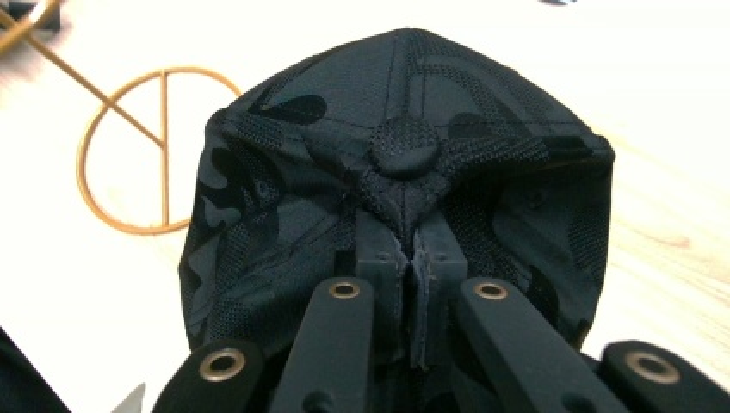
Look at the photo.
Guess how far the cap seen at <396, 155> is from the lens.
8.5 centimetres
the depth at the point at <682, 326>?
24.4 centimetres
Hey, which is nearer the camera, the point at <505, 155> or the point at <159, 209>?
the point at <505, 155>
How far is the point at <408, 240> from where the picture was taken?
8.5 centimetres
